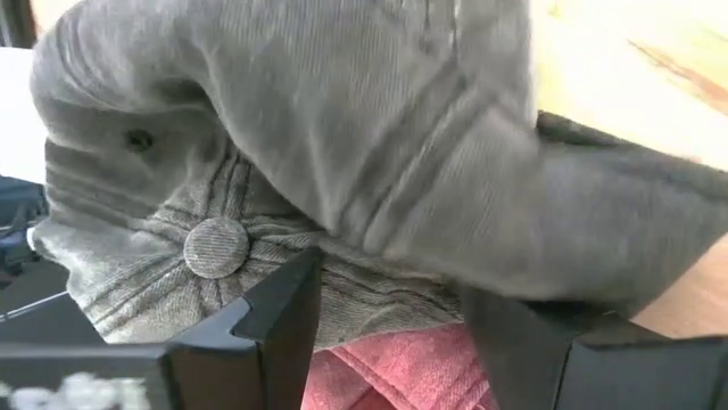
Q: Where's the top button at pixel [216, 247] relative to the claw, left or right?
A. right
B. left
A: B.
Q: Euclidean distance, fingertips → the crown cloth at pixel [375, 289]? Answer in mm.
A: 14 millimeters
